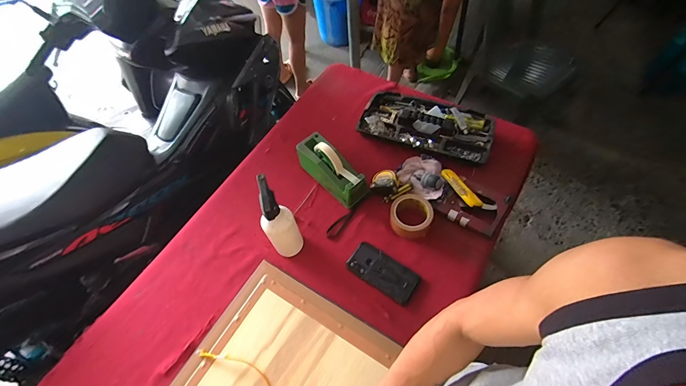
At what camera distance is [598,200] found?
1642mm

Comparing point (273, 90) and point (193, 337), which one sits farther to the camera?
point (273, 90)

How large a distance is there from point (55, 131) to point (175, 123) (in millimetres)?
634

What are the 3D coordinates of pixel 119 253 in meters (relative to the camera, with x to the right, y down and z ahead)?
(-0.722, 0.196, 1.029)

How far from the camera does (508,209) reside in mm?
761

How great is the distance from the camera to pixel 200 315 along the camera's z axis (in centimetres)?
73.9

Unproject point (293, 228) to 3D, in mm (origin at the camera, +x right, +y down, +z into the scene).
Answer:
(-106, 77, 683)

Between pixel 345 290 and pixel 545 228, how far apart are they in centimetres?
133.1

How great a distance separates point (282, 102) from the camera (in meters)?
1.600

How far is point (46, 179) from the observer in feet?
2.925

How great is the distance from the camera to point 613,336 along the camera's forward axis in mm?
205

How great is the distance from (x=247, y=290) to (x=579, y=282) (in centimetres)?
64.0

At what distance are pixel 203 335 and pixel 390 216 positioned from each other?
510 millimetres

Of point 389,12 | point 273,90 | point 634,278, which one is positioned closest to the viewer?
point 634,278

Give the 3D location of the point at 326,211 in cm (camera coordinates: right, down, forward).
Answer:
(-4.5, 4.8, 83.8)

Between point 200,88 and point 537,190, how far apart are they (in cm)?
168.2

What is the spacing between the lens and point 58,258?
35.86 inches

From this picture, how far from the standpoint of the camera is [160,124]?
1204 millimetres

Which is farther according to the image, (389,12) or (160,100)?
(389,12)

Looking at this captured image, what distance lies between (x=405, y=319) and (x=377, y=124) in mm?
529

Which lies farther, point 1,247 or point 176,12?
point 176,12

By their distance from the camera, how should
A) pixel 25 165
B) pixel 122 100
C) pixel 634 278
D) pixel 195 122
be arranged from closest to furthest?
pixel 634 278 < pixel 25 165 < pixel 195 122 < pixel 122 100

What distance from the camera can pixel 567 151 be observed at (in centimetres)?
186.8
